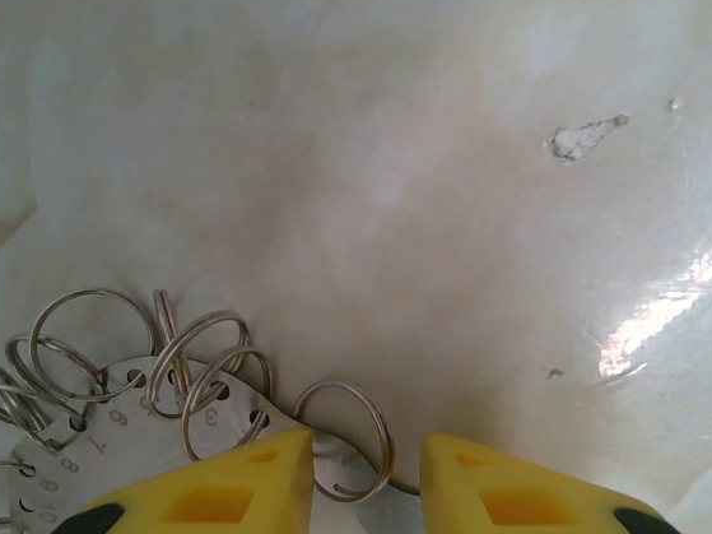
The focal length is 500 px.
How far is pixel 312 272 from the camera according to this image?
9.5 cm

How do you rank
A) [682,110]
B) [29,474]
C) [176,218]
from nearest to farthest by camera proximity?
[682,110]
[176,218]
[29,474]

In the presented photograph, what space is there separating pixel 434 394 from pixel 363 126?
0.168 feet

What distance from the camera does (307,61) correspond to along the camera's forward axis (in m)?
0.086

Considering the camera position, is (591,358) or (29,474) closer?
(591,358)

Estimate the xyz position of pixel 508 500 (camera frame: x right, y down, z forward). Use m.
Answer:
(0.022, 0.034, 0.072)

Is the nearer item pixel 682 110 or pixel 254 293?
pixel 682 110

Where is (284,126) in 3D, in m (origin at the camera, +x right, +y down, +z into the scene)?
(-0.013, -0.025, 0.089)

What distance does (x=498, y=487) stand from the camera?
0.071m

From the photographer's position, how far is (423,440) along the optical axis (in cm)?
8.9

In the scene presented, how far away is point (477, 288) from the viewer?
3.51 inches

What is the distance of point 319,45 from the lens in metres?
0.085

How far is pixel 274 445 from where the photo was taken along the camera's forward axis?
84mm

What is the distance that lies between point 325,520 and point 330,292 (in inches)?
2.02

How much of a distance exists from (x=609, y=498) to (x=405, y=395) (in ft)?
0.130

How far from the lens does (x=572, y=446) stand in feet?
0.302

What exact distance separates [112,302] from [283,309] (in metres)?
0.038

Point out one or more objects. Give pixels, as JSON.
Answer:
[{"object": "large silvery wire keyring", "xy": [156, 409]}]
